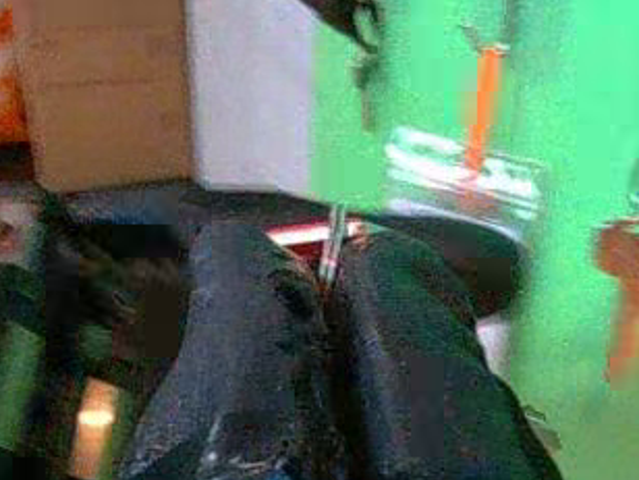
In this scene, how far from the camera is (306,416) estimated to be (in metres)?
0.065

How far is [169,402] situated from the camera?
66 mm

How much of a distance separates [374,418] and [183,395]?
15 mm

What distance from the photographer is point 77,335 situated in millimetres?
150

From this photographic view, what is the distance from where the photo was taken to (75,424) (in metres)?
0.145

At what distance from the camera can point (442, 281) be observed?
0.291 feet

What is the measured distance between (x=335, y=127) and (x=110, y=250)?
295 mm

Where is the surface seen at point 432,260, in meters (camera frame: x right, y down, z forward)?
(0.012, 0.002, 0.093)

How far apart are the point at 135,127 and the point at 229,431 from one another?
31.89 inches

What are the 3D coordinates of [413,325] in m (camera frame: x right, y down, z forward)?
(0.008, 0.008, 0.076)

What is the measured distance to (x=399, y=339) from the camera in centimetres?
7.4

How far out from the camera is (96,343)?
0.154 m

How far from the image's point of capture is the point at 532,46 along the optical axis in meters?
0.262

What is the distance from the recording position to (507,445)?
0.066 meters

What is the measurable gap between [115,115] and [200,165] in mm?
101

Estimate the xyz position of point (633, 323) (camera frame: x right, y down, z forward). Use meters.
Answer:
(0.085, 0.022, 0.236)

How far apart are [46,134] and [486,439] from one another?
2.690ft
